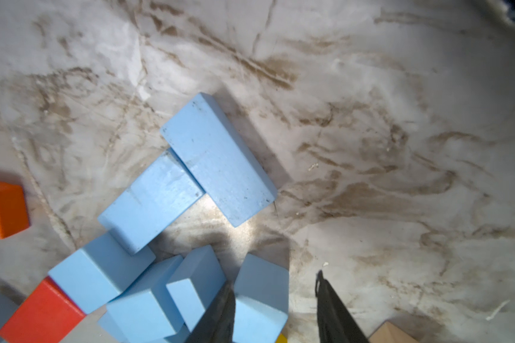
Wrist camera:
the blue block @ (200,134) vertical displacement from TCP boresight, wrist camera (inches) = up 2.4
the red block @ (47,316) vertical displacement from TCP boresight, wrist camera (inches) = down 1.1
the blue cube @ (99,270) vertical displacement from TCP boresight, wrist camera (inches) = up 0.1
forward distance from the jaw tips along the gripper's axis to the blue cube @ (99,270) (inches) = 0.3
the red block @ (47,316) distance to camera (inches) = 4.5
the blue block @ (200,134) horizontal offset from tool tip (inches) = left 1.5
the blue cube @ (99,270) lateral position vs fingertips (inches) = left 3.6
